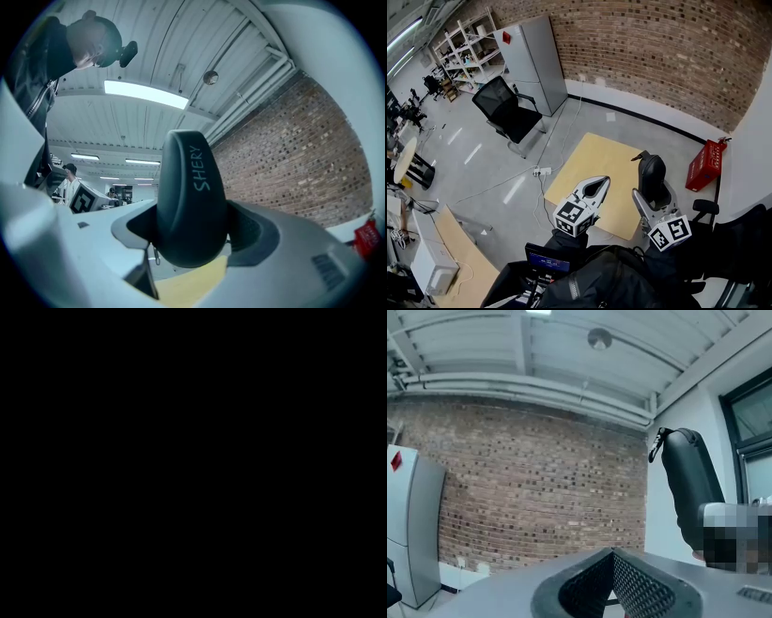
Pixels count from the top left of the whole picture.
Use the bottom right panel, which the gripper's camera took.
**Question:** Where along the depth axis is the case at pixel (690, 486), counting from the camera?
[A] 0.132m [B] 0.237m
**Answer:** A

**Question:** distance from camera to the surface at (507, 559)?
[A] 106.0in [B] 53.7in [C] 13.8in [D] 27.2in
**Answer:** B

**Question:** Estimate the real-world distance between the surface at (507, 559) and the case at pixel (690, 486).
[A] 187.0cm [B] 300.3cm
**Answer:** A

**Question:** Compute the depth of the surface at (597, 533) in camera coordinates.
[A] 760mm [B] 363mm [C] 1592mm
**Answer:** C

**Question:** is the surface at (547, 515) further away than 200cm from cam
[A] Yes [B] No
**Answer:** B

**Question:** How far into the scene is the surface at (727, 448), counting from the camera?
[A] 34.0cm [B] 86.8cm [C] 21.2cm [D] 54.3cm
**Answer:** B

